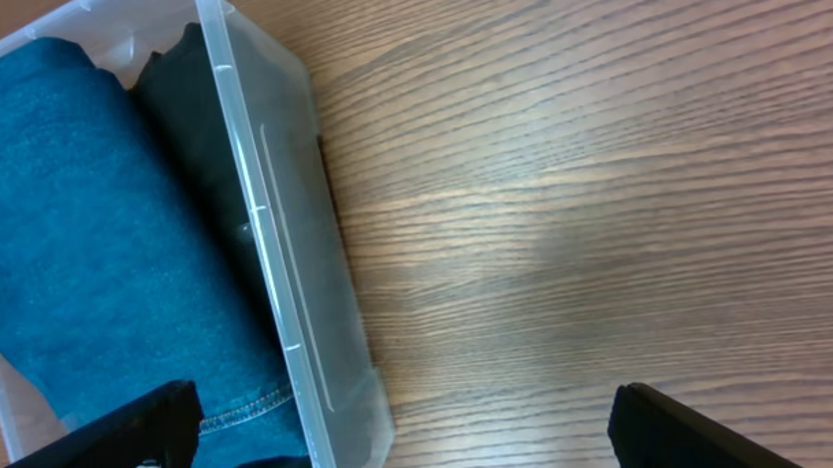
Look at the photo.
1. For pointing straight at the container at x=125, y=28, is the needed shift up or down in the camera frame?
Up
